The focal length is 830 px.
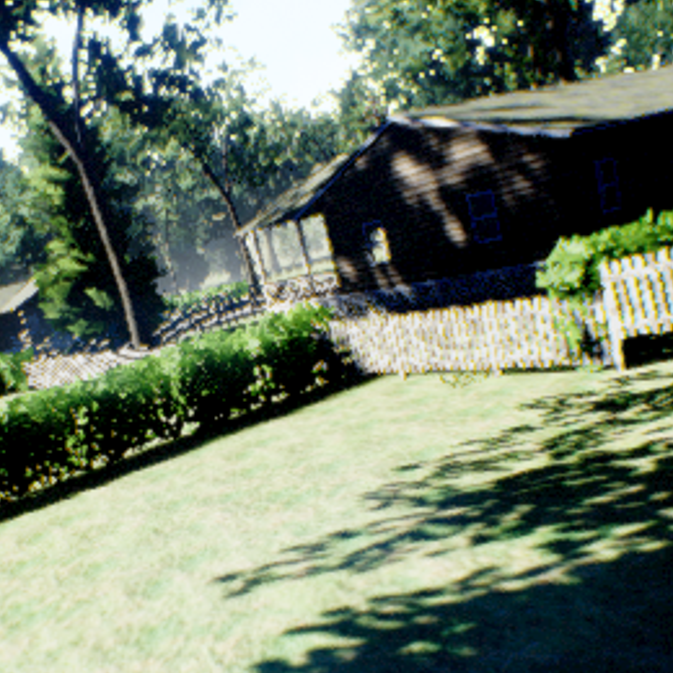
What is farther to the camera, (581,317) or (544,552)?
(581,317)

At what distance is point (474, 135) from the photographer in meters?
27.5

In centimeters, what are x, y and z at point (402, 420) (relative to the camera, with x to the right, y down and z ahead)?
(106, 152, 1462)

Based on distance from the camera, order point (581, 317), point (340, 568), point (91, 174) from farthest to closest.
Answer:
point (91, 174) > point (581, 317) > point (340, 568)

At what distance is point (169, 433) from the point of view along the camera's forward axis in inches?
670

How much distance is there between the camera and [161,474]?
14.5 meters

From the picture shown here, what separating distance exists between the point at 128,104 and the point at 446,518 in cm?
2726

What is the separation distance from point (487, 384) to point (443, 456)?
4420 mm

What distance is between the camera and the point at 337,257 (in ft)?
110

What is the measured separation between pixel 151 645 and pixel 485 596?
123 inches

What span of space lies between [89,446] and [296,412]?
14.4ft

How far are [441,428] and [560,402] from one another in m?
1.83

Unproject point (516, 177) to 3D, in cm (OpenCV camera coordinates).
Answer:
(516, -461, 2671)

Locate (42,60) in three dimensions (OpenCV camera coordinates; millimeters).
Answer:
(-15198, -13977, 42160)

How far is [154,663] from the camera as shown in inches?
281

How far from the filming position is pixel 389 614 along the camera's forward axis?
7.29m

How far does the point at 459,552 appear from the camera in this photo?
8.39 m

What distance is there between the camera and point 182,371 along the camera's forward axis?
17.2m

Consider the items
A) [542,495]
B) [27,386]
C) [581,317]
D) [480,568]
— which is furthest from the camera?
[27,386]

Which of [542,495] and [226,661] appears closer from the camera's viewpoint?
[226,661]

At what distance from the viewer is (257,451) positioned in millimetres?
14671

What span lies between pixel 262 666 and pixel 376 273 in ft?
85.0

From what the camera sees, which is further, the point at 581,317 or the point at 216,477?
the point at 581,317
